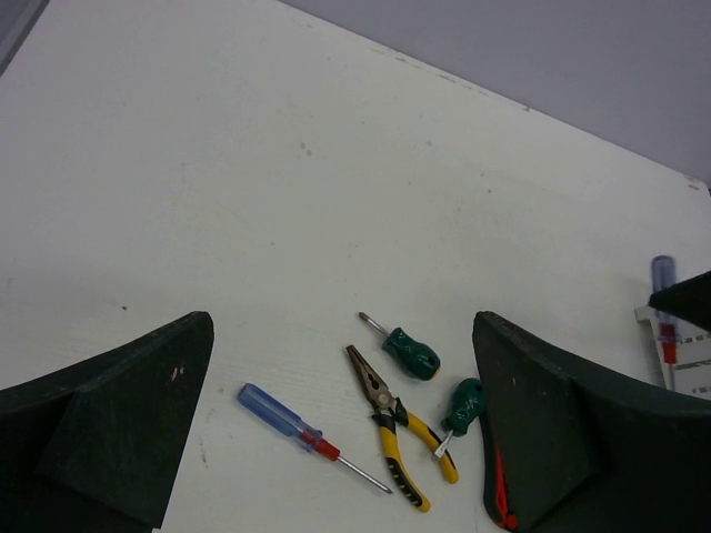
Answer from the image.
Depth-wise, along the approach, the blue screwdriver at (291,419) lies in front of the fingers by 5.6 centimetres.
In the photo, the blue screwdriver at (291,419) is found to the left of the gripper.
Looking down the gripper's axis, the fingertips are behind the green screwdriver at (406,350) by 12.9 centimetres.
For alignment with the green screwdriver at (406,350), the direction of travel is right.
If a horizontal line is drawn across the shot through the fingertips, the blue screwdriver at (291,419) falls below it.
